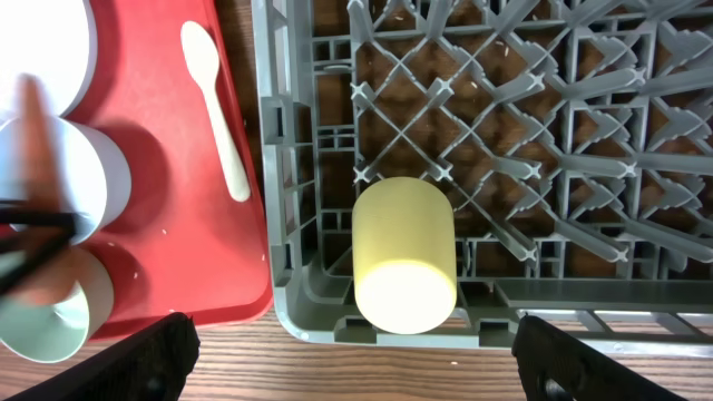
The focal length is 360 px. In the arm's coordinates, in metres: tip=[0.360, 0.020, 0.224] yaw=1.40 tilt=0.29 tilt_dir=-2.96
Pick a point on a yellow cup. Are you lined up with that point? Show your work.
Yellow cup: pixel (403, 255)
Spot straight below the gripper: (374, 229)
Gap right in the picture ≈ 0.017 m
Gap up in the picture ≈ -0.010 m
Picture right, in the arm's axes = (cos(yaw), sin(yaw)) = (cos(1.40), sin(1.40)) = (0.170, 0.985)
Picture up, in the arm's axes = (-sin(yaw), cos(yaw)) = (-0.985, 0.170)
Move = gap right * picture right + gap up * picture up = 0.017 * (0.170, 0.985) + (-0.010) * (-0.985, 0.170) = (0.013, 0.015) m
New position = tip + move = (0.360, 0.020) + (0.013, 0.015) = (0.373, 0.035) m
Length of the move = sqrt(0.013^2 + 0.015^2) = 0.01985 m
Lined up (within 0.02 m)? 0.01985 < 0.02, so yes
